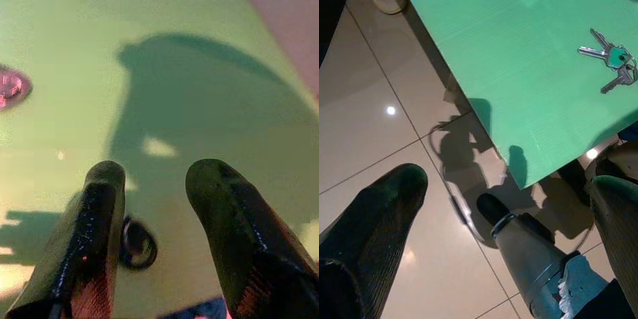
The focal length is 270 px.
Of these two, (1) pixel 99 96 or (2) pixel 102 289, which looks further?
(1) pixel 99 96

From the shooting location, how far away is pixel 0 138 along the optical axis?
12.0 centimetres

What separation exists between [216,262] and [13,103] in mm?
124

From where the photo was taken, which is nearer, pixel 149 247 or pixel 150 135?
pixel 149 247

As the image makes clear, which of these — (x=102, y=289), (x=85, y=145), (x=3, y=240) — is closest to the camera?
(x=102, y=289)

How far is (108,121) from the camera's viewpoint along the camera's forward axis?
6.13 inches

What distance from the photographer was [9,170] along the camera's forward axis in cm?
11.4

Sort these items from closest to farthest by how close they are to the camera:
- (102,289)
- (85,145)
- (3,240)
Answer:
(102,289) → (3,240) → (85,145)

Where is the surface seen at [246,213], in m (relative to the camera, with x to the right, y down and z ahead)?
(0.021, 0.013, 0.068)

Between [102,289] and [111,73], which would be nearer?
[102,289]

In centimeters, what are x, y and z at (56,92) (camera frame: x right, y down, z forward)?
(-5.9, -3.9, 15.1)

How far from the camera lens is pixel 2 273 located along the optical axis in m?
0.10

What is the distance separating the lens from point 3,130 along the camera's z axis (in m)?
0.13

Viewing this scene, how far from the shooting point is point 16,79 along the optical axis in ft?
0.47

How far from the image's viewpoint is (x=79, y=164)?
0.449 feet

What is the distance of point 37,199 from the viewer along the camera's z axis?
0.399 ft

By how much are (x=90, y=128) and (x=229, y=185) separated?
9.4 cm

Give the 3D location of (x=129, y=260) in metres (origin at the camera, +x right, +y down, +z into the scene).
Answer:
(-0.013, 0.042, 0.114)

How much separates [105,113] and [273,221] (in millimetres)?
116

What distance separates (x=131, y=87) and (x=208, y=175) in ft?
0.35

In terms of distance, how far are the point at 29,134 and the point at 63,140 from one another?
1.7 centimetres

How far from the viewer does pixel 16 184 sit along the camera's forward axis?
114mm

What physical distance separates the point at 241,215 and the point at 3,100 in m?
0.13
